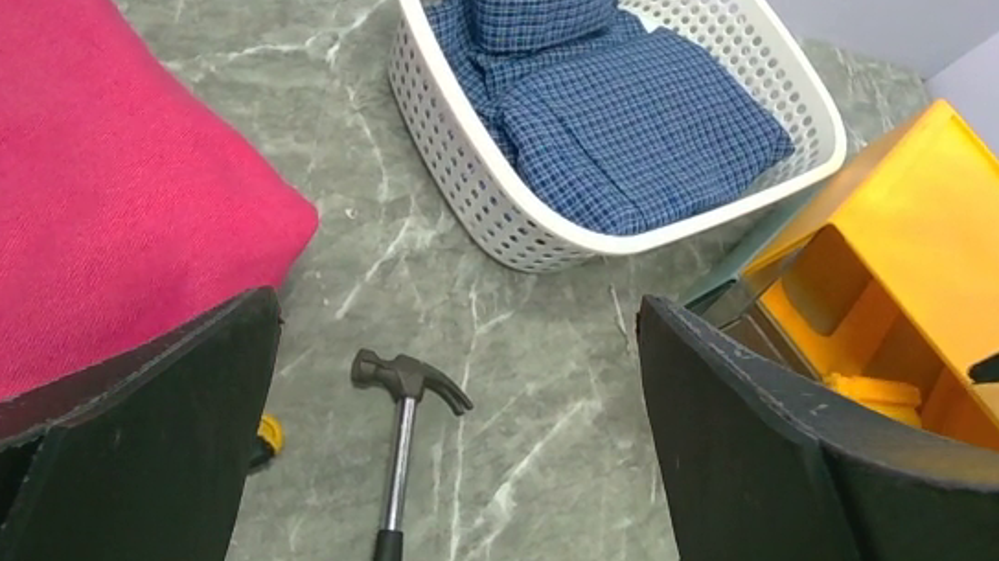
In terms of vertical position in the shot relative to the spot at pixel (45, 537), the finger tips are further up.
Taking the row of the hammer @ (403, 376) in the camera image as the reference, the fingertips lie above it.
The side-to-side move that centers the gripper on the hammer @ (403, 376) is 37 mm to the left.
